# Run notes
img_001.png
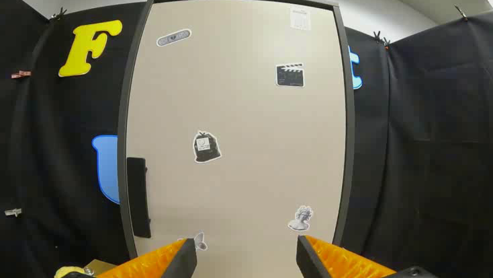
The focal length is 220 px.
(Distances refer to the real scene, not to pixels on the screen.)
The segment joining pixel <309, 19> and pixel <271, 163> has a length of 29 cm.
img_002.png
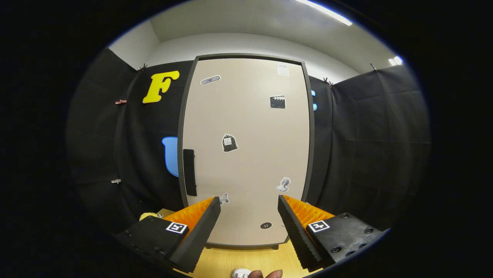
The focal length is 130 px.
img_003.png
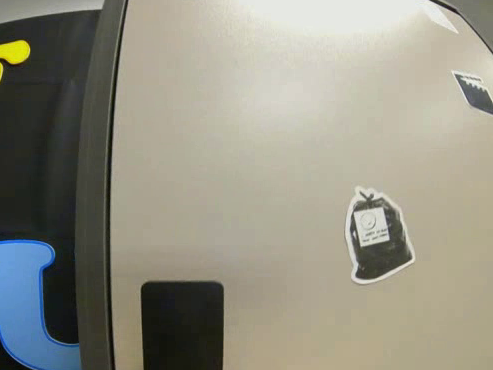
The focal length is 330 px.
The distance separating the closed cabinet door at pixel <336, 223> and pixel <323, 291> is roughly 4 cm.
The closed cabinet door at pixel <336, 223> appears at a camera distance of 16 cm.
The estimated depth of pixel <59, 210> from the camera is 58 cm.
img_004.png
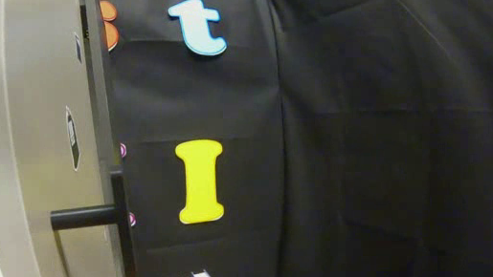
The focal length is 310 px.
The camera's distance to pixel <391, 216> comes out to 84 cm.
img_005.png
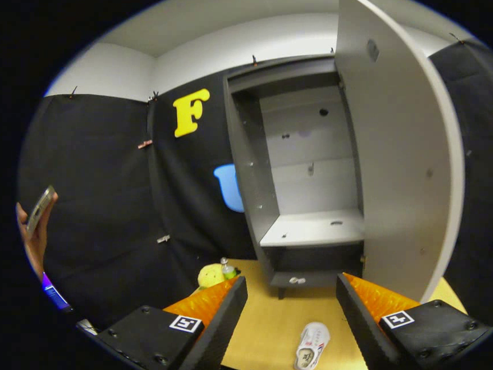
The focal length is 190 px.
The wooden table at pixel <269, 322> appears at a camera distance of 51 cm.
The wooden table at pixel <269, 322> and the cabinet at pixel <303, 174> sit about 70 cm from each other.
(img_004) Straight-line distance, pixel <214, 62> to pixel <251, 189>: 54 cm.
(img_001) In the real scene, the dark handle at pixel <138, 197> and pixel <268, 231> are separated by 21 cm, point to point.
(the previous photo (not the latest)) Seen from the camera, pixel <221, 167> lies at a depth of 109 cm.
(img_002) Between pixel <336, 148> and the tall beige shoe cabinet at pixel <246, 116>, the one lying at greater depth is pixel <336, 148>.
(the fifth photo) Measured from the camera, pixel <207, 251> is 113 cm away.
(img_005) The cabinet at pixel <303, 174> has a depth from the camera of 75 cm.
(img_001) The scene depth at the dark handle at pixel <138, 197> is 29 cm.
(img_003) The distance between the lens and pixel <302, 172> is 17 cm.
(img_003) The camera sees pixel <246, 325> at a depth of 14 cm.
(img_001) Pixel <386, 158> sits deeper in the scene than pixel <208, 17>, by 67 cm.
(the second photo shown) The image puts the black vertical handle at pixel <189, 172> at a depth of 30 cm.
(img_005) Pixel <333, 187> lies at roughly 70 cm from the camera.
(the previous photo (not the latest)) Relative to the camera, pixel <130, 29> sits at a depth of 101 cm.
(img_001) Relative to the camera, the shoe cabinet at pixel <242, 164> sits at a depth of 31 cm.
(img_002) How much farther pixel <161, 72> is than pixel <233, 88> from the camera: 37 cm.
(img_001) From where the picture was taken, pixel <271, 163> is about 31 cm away.
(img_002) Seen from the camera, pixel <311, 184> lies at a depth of 99 cm.
